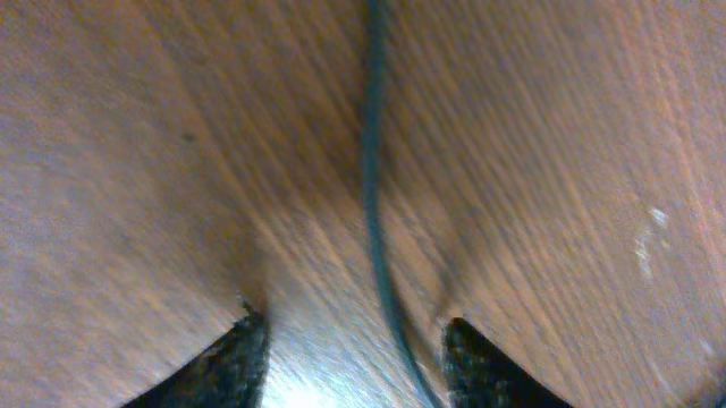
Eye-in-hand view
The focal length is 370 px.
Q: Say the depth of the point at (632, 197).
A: 109 millimetres
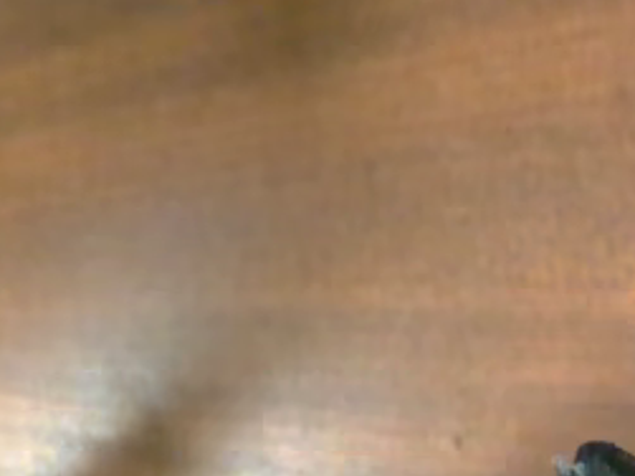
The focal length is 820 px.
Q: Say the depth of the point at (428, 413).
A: 382 millimetres
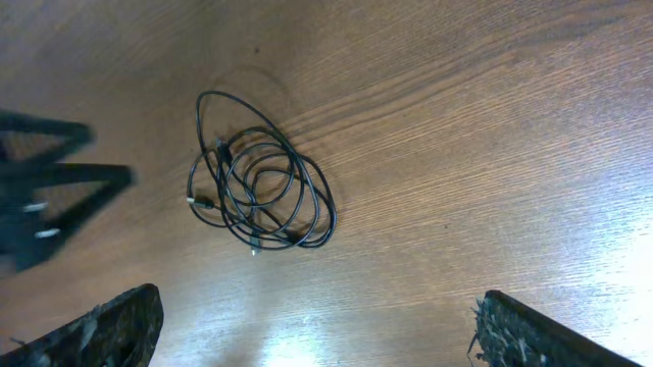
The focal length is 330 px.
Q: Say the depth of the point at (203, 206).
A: 387 millimetres
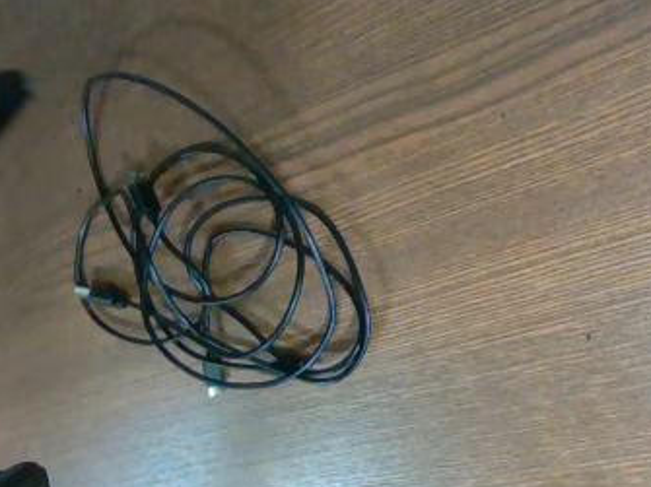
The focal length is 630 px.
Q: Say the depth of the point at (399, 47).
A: 279 millimetres
